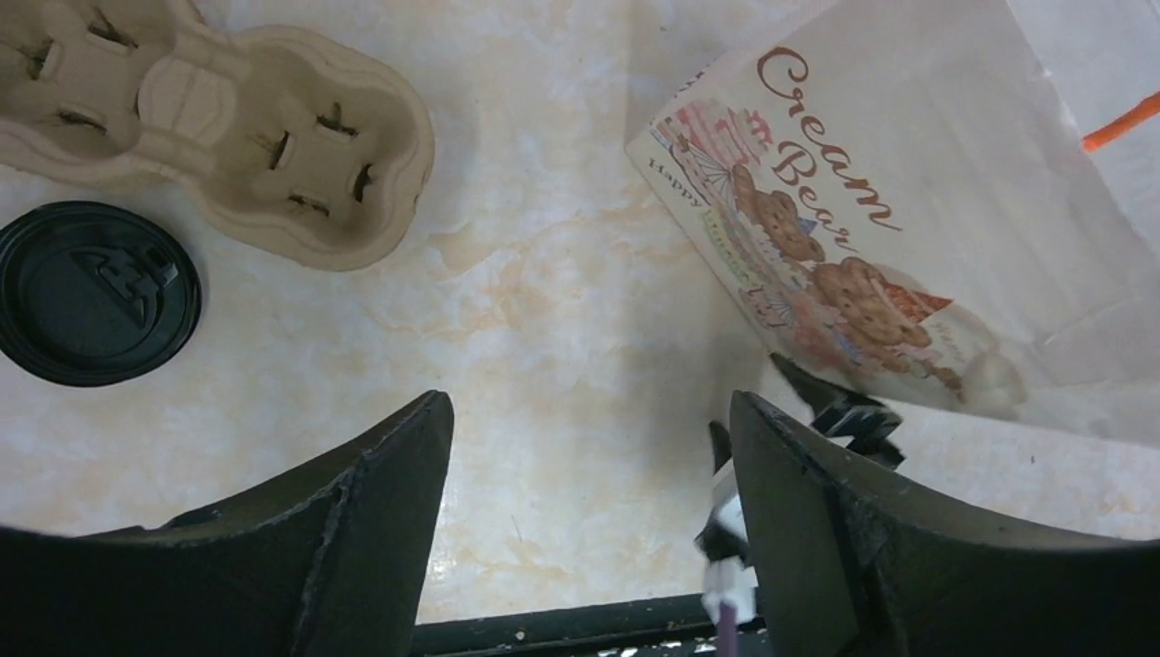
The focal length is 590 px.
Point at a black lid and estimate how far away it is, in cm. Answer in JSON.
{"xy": [99, 274], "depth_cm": 30.4}
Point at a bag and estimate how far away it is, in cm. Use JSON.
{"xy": [867, 167], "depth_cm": 21.9}
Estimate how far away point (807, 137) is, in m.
0.23
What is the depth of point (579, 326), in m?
0.40
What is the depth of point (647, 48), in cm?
39.7
